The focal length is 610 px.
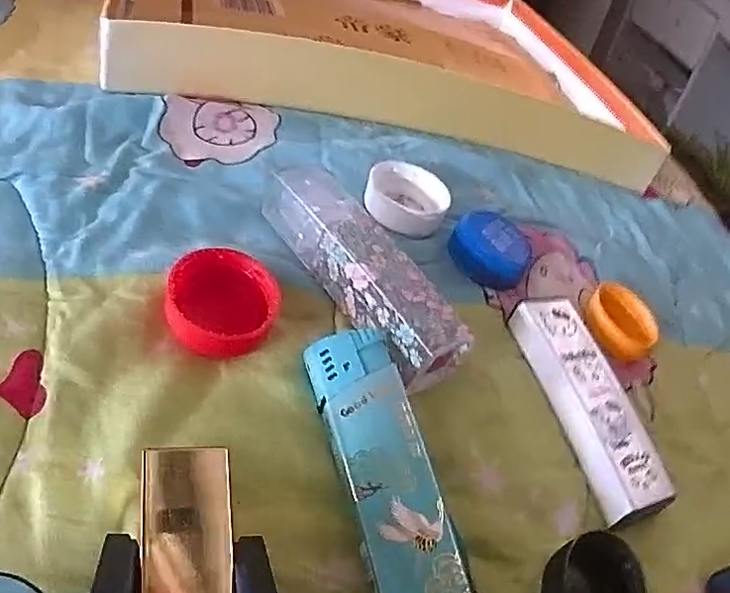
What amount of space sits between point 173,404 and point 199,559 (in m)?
0.05

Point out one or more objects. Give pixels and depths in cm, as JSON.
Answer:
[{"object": "gold box", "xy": [188, 589], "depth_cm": 9.9}]

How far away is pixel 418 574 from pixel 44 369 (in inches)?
4.02

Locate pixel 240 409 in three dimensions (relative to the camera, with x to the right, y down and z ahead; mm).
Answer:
(-31, 28, 148)

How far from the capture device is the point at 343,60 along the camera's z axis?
0.821 ft

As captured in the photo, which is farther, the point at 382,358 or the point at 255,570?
the point at 382,358

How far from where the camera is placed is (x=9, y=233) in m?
0.16

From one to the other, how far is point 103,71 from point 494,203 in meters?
0.17

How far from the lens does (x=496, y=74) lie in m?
0.38

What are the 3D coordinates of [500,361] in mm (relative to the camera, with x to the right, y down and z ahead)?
(44, 19, 192)

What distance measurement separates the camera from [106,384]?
13.9 cm

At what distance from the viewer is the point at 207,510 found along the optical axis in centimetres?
10.9

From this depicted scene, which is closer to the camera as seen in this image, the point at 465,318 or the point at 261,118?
the point at 465,318

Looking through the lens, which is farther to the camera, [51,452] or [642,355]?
[642,355]

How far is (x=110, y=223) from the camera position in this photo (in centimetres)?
17.8

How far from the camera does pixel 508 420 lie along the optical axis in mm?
176

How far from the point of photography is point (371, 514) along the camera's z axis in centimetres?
13.2

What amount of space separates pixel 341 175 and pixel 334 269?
0.211 feet
